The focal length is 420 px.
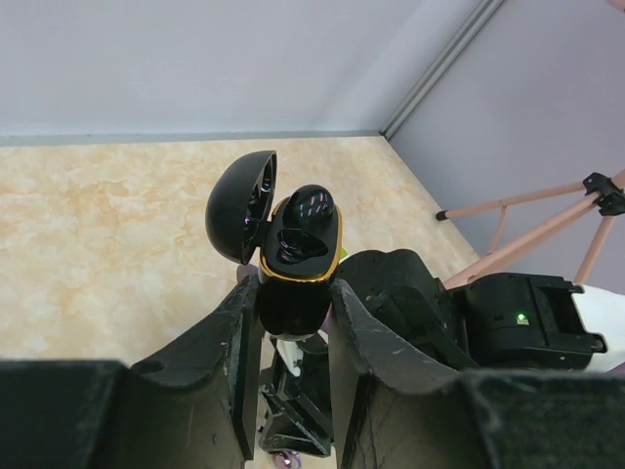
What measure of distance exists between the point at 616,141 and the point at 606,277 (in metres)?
0.242

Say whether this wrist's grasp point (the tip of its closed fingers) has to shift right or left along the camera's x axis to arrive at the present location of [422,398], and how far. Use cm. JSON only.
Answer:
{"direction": "right", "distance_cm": 1.8}

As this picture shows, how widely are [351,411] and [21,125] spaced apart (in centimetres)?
59.4

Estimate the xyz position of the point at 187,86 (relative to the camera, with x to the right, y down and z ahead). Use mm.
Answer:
(-184, -217, 609)

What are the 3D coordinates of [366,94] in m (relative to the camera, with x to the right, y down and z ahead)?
(0.111, -0.290, 0.879)

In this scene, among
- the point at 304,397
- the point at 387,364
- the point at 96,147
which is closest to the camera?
the point at 387,364

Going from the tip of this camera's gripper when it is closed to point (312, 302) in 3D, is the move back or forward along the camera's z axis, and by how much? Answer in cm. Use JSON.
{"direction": "back", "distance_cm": 2.7}

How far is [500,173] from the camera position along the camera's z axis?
2.901 feet

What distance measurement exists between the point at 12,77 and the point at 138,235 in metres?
0.225

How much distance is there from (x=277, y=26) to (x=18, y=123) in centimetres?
37.2

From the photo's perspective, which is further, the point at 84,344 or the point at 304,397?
the point at 84,344

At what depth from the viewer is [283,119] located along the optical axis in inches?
31.26

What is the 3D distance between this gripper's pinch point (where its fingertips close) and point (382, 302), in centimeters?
13.9

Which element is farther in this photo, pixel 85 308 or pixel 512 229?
pixel 512 229

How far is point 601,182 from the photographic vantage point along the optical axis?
1.874 ft

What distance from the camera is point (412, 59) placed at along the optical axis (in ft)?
2.841

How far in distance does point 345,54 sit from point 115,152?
0.425 m

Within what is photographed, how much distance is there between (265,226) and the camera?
122 millimetres

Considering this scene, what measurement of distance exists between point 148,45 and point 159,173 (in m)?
0.165

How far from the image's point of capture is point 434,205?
913 mm

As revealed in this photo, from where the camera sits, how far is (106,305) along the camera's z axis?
43.3cm

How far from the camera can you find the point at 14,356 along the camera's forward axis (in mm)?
363

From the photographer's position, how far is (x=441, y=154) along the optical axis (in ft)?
3.176

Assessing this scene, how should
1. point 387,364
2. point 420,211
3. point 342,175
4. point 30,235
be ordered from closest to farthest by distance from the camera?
point 387,364 < point 30,235 < point 342,175 < point 420,211

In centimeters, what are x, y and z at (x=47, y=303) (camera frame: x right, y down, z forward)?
(-26.3, 6.8, 40.3)

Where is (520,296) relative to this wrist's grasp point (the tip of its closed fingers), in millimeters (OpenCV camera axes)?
(151, 24, 150)

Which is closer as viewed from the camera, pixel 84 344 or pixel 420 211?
pixel 84 344
